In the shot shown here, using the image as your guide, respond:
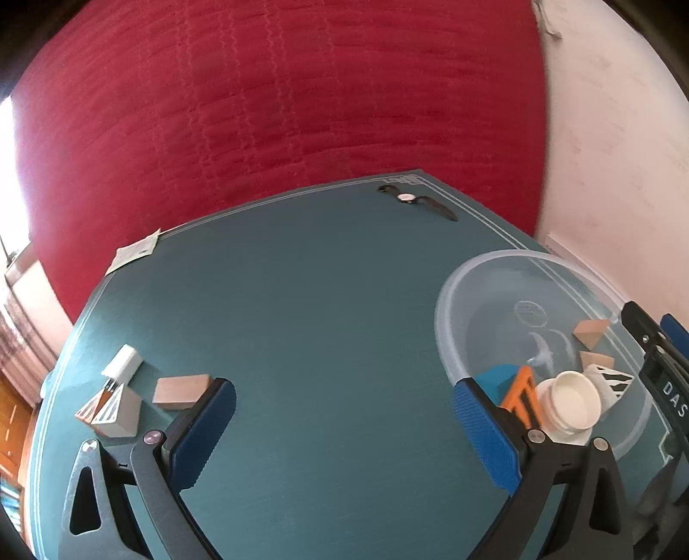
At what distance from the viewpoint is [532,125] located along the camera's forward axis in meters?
0.511

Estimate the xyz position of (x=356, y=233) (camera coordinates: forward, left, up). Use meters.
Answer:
(0.359, -0.013, 0.097)

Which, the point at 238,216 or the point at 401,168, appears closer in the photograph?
the point at 238,216

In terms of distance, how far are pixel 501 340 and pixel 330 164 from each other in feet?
1.639

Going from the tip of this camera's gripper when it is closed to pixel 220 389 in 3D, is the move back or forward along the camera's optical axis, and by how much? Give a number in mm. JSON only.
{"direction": "back", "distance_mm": 38}

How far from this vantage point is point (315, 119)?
0.459 meters

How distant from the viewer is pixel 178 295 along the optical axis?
304mm

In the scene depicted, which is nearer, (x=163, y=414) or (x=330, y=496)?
(x=330, y=496)

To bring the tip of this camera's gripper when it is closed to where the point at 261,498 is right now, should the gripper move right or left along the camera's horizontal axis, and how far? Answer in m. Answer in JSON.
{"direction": "left", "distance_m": 0.054}

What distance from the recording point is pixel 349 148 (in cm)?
51.3

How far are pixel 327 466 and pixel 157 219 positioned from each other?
0.632 m

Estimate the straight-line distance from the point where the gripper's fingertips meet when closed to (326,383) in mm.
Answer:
70

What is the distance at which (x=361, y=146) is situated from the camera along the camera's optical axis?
514 millimetres

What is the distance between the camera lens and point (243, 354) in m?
0.222

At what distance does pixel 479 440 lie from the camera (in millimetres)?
79

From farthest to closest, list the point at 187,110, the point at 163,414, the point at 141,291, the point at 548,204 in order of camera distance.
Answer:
1. the point at 548,204
2. the point at 187,110
3. the point at 141,291
4. the point at 163,414

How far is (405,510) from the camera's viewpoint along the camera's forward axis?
0.120 meters

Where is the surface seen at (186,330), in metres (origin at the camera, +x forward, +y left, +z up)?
(0.254, 0.177, -0.029)

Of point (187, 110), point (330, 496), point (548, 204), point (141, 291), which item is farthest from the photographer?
point (548, 204)

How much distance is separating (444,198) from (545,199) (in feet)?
1.963

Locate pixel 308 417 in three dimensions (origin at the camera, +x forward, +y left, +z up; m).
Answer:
(0.175, 0.027, -0.080)

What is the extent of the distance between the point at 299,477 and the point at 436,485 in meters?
0.086

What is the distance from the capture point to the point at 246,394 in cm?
19.2

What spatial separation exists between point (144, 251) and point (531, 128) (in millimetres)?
1062

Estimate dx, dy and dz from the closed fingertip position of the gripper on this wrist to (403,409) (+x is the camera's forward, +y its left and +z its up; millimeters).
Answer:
(41, -39, -38)

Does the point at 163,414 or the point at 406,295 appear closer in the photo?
the point at 163,414

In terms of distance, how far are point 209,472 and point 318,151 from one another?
0.578 m
